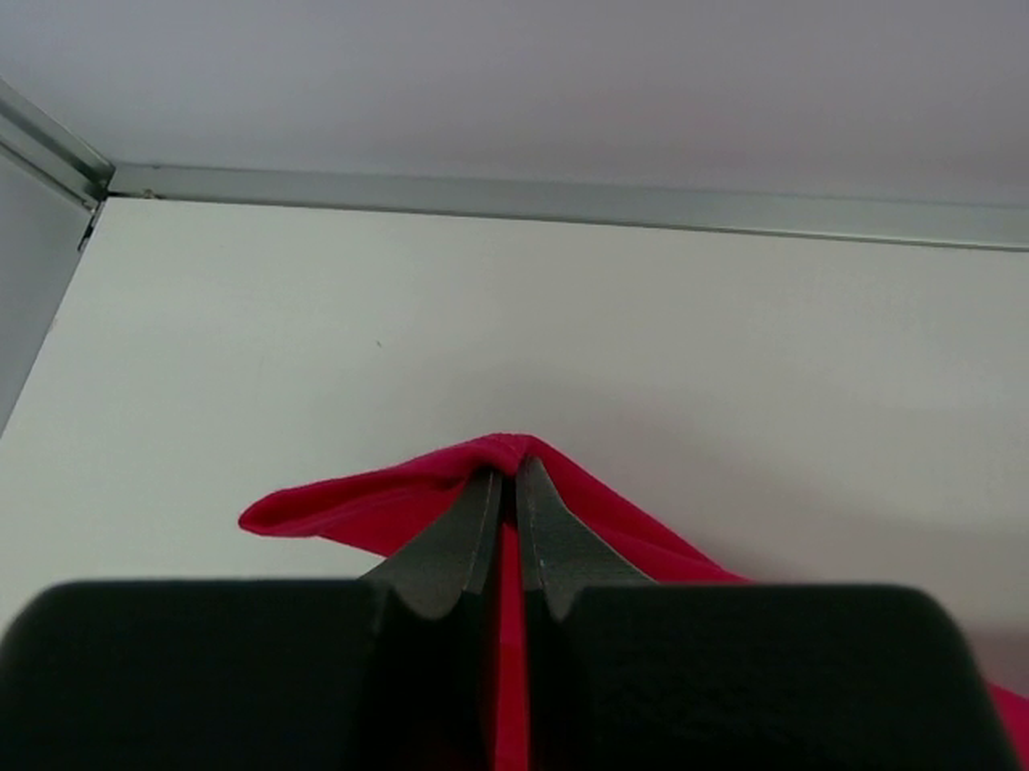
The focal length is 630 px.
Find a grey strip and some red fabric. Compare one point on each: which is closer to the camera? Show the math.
Grey strip: at (44, 148), depth ≈ 40.0 cm
Red fabric: at (373, 509), depth ≈ 14.8 cm
Compare the depths: 14.8 < 40.0
Closer: red fabric
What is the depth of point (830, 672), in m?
0.031
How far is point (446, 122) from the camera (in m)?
0.317
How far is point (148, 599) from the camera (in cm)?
3.3
